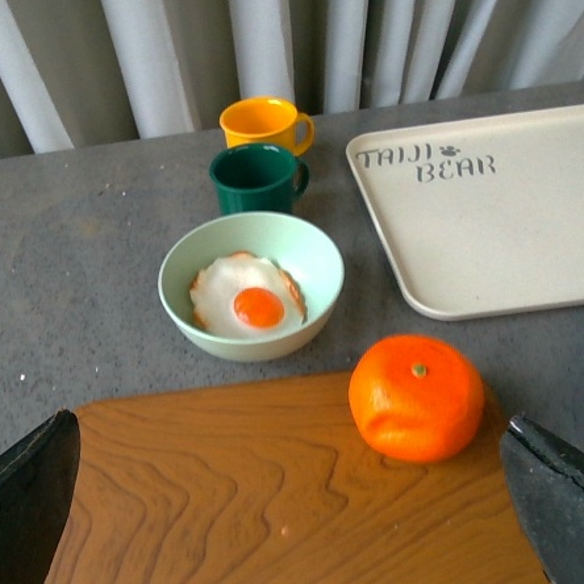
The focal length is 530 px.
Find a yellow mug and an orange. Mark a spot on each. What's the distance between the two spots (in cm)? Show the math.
Yellow mug: pixel (255, 120), depth ≈ 53.9 cm
Orange: pixel (416, 393), depth ≈ 27.6 cm
Difference across the image ≈ 25.6 cm
Depth difference = 53.9 - 27.6 = 26.3 cm
Total distance = √(difference across the image² + depth difference²) = √(25.6² + 26.3²) = 36.7 cm
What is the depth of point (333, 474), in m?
0.311
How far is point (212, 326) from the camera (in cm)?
37.7
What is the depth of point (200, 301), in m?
0.389
